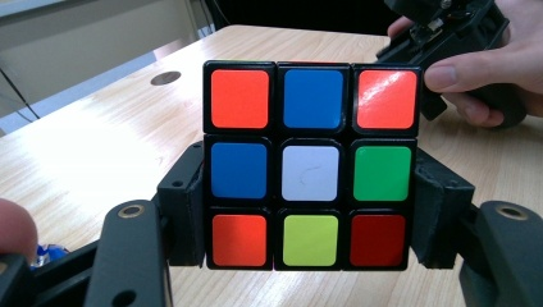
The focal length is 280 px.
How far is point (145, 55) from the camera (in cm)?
161.2
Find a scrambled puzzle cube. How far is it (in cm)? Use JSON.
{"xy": [311, 123], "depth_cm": 7.7}
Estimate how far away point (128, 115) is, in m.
0.361
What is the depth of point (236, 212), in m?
0.080
